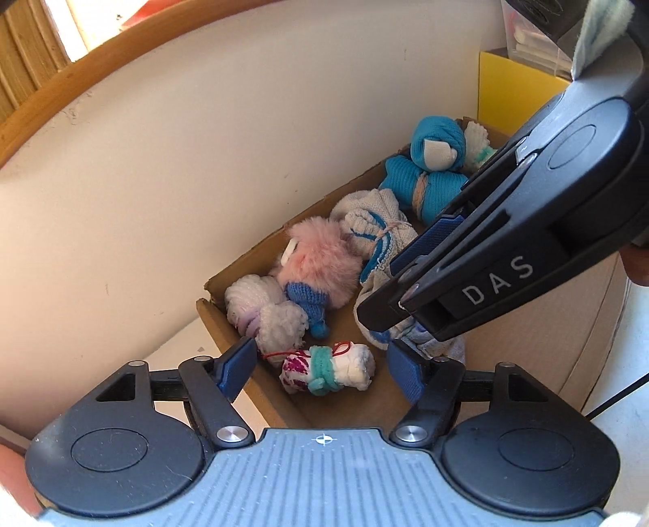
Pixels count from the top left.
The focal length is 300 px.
> Say the depth of the surface at (185, 221).
214 millimetres
> The surface at (147, 118) is further than the surface at (437, 381) by how much?
72 millimetres
> Less than 89 millimetres between the lens and the surface at (119, 105)? Answer yes or no.
no
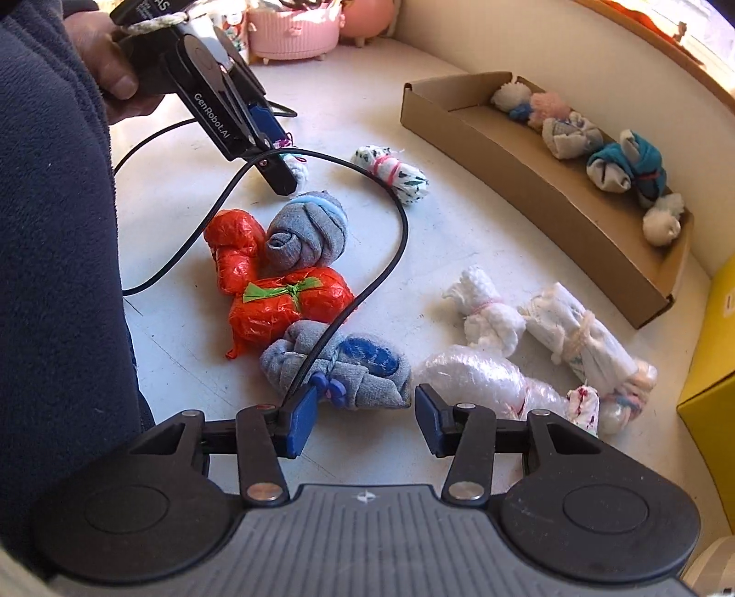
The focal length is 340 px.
> Say the depth of the surface at (304, 396).
111 millimetres
> Less than 440 millimetres between the lens and the surface at (631, 284)? Answer yes or no.
yes
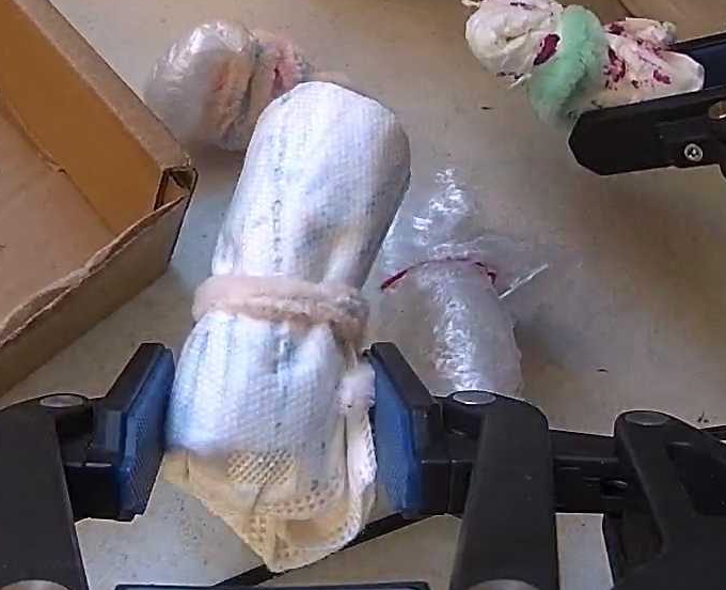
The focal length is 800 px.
> Say the depth of the surface at (584, 187).
272 millimetres
> Less than 100 millimetres between the lens and the surface at (470, 173)? Answer yes or no.
no
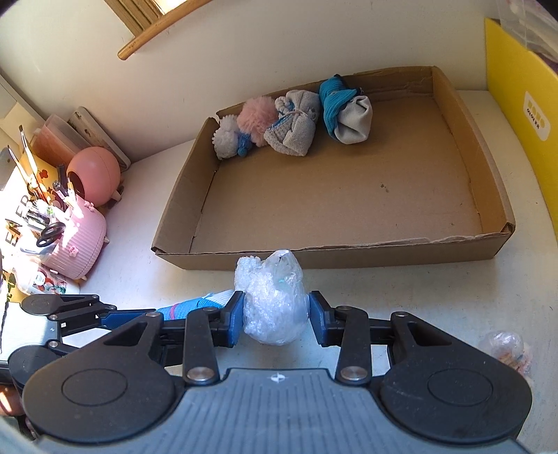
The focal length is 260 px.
> Say the depth of the surface at (326, 446).
35 millimetres
> Less than 100 millimetres between the lens and the surface at (452, 77)? Answer yes or no.
no
